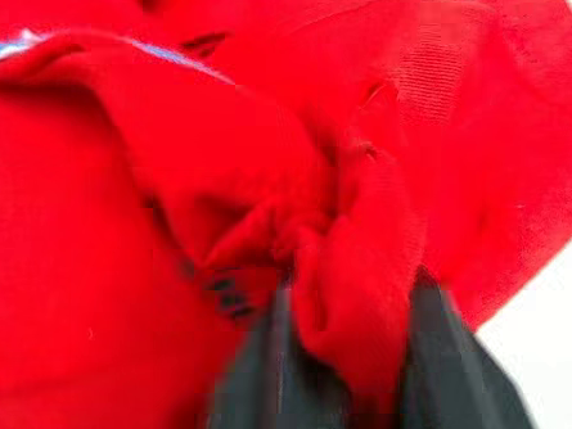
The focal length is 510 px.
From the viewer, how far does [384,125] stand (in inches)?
3.61

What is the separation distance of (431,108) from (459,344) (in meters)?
0.05

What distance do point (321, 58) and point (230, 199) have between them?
0.05 m

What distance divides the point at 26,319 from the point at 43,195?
2.6 cm

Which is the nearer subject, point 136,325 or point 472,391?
point 472,391

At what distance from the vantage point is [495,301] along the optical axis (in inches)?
3.71

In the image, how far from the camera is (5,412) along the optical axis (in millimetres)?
88

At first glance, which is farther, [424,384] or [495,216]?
[495,216]

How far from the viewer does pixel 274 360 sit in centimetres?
6.2

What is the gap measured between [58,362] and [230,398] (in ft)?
0.15

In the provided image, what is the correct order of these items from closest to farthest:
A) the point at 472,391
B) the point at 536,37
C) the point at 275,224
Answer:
the point at 472,391 → the point at 275,224 → the point at 536,37

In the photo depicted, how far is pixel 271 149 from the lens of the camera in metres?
0.09

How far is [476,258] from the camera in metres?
0.10

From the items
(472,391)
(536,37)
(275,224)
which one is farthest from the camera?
(536,37)

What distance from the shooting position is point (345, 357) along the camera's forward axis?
0.204ft

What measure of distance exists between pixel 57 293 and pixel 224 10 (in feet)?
0.30

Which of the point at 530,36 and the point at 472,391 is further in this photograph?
the point at 530,36

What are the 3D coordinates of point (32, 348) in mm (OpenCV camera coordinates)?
(-46, 25, 93)

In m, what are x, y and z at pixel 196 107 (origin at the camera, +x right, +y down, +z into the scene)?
(-0.017, -0.020, 0.096)

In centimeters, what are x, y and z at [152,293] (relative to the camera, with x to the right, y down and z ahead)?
(-2.6, 1.5, 9.9)

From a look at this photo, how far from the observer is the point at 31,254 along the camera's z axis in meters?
0.10

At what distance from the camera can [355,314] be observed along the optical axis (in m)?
0.06

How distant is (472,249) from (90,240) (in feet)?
0.25
